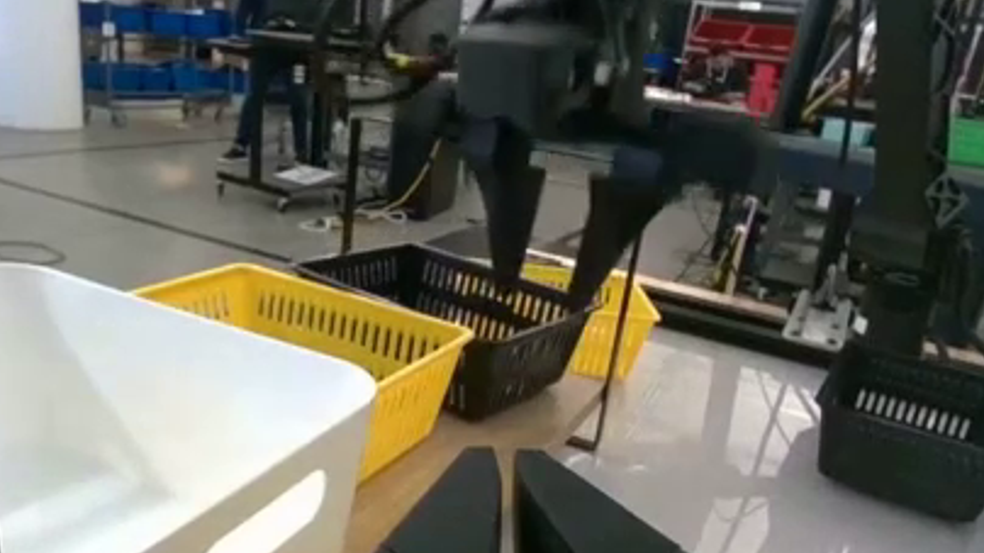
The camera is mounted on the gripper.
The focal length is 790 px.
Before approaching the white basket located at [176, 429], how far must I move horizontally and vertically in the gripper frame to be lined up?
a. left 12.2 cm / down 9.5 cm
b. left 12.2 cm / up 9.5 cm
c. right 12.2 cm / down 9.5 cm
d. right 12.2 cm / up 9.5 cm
a
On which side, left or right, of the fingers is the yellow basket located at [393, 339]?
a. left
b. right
a
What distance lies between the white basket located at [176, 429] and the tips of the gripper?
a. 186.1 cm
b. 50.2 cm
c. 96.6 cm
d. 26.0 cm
d
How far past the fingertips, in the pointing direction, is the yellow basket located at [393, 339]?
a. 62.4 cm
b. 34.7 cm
b
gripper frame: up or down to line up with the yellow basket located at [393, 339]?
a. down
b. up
a
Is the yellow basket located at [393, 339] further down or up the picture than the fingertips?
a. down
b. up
b
